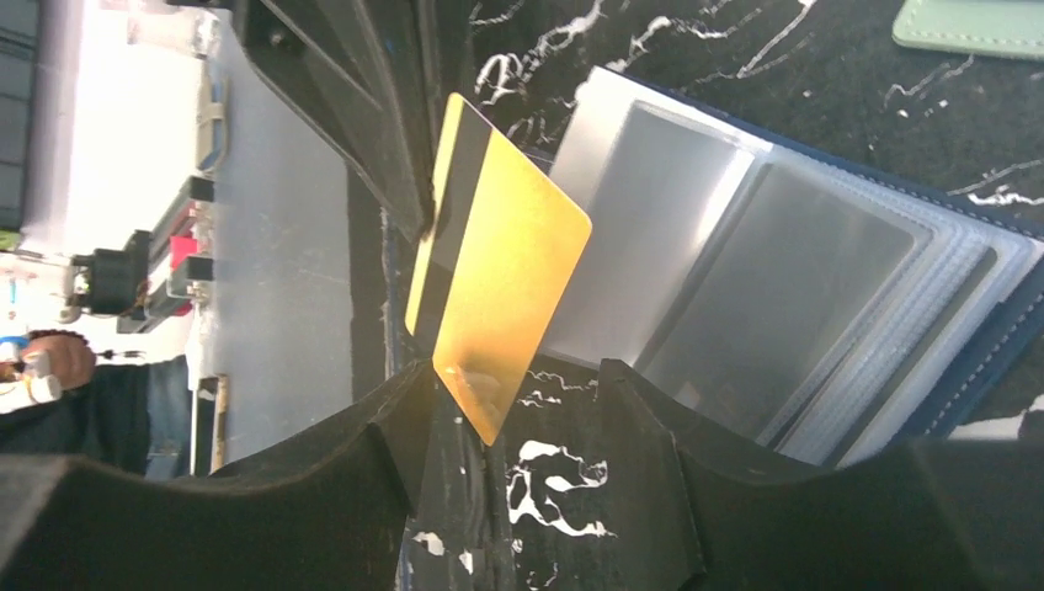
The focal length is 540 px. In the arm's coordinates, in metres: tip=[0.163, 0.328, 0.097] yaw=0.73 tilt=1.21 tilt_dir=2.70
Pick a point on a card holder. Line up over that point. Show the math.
Card holder: pixel (788, 285)
Going straight down, the gripper lands at: (494, 364)
Offset right in the image: about 0.061 m
Offset up in the image: about 0.022 m
Image right, in the arm's axes = (cos(yaw), sin(yaw)) = (cos(0.73), sin(0.73)) = (0.745, 0.667)
Image up, in the arm's axes = (-sin(yaw), cos(yaw)) = (-0.667, 0.745)
Move = offset right * image right + offset up * image up = 0.061 * (0.745, 0.667) + 0.022 * (-0.667, 0.745) = (0.031, 0.057) m
New position = tip + move = (0.163, 0.328) + (0.031, 0.057) = (0.194, 0.385) m
Distance to move = sqrt(0.031^2 + 0.057^2) = 0.065 m
Lined up before moving (within 0.02 m)? 0.065 >= 0.02, so no
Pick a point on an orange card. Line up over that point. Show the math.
Orange card: pixel (504, 296)
Going straight down, the gripper lands at: (494, 364)
Offset right in the image: about 0.017 m
Offset up in the image: about 0.016 m
Image right, in the arm's axes = (cos(yaw), sin(yaw)) = (cos(0.73), sin(0.73)) = (0.745, 0.667)
Image up, in the arm's axes = (-sin(yaw), cos(yaw)) = (-0.667, 0.745)
Move = offset right * image right + offset up * image up = 0.017 * (0.745, 0.667) + 0.016 * (-0.667, 0.745) = (0.002, 0.023) m
New position = tip + move = (0.163, 0.328) + (0.002, 0.023) = (0.165, 0.351) m
Distance to move = sqrt(0.002^2 + 0.023^2) = 0.023 m
Lined up before moving (within 0.02 m)? 0.023 >= 0.02, so no
